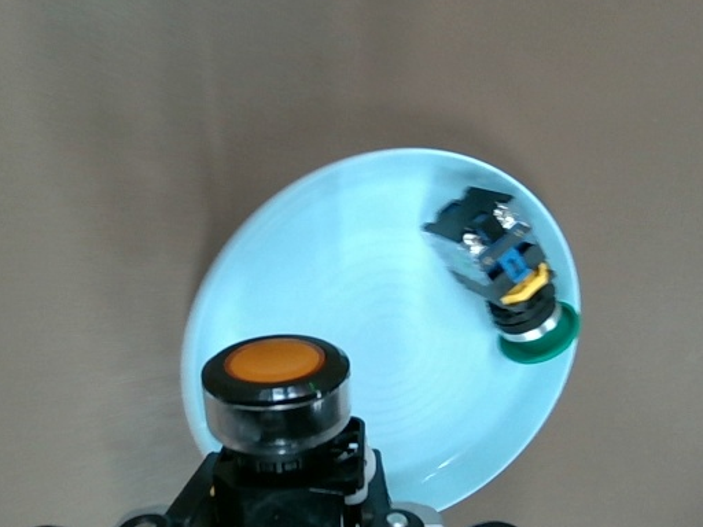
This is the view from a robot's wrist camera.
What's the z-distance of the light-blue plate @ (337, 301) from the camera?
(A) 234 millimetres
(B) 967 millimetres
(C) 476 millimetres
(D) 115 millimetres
A
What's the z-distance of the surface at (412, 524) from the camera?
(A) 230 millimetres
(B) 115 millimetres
B
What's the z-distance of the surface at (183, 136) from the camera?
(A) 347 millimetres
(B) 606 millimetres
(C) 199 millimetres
C
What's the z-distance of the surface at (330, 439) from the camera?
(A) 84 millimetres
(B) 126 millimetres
B
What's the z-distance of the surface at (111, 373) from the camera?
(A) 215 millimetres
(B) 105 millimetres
A
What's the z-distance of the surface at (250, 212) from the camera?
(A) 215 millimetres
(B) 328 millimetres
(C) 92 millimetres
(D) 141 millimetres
A
